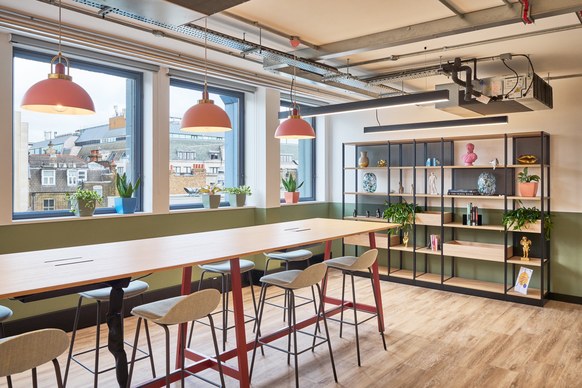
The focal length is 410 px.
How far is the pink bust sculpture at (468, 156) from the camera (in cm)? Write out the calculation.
Opposite edges: (469, 143), (469, 165)
Physical size ≈ 30.3 cm
Size in the image = 165 - 143 = 22 px
Distance = focal length · physical size / size in the image = 410 · 30.3 / 22 = 564.7 cm
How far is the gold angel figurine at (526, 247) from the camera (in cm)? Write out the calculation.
Opposite edges: (525, 236), (523, 260)
Physical size ≈ 30.0 cm
Size in the image = √((525 - 523)² + (260 - 236)²) = 24 px
Distance = focal length · physical size / size in the image = 410 · 30.0 / 24 = 512.5 cm
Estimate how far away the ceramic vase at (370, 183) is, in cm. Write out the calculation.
Opposite edges: (369, 172), (369, 192)
Physical size ≈ 31.7 cm
Size in the image = 192 - 172 = 20 px
Distance = focal length · physical size / size in the image = 410 · 31.7 / 20 = 649.9 cm
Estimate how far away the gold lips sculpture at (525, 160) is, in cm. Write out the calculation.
Opposite edges: (516, 159), (537, 159)
Physical size ≈ 25.2 cm
Size in the image = 537 - 516 = 21 px
Distance = focal length · physical size / size in the image = 410 · 25.2 / 21 = 492.0 cm
